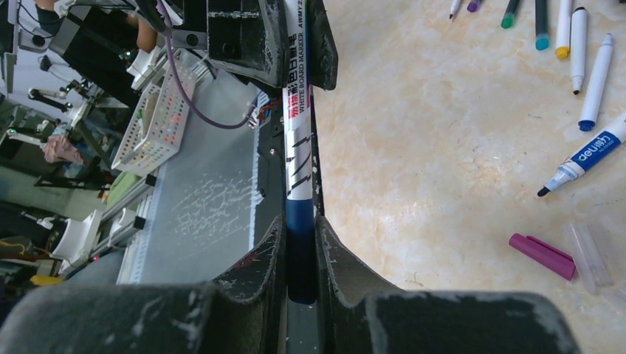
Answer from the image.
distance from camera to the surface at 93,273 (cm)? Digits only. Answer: 79.4
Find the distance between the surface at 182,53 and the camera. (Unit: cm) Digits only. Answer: 88.9
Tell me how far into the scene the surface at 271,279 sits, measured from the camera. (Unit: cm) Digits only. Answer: 8.1
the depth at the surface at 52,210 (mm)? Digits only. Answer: 3232
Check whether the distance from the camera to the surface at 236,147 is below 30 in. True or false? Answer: True
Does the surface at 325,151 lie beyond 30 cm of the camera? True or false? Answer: True
